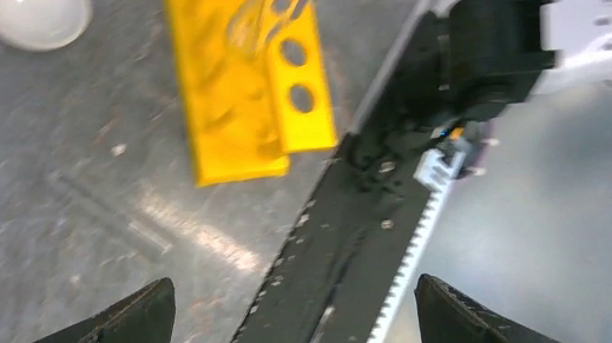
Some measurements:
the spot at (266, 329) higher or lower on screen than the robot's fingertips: Lower.
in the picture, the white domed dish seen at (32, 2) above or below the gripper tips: Above.
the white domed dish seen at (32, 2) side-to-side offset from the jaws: Left by 18 cm.
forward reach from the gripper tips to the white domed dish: 24 cm.
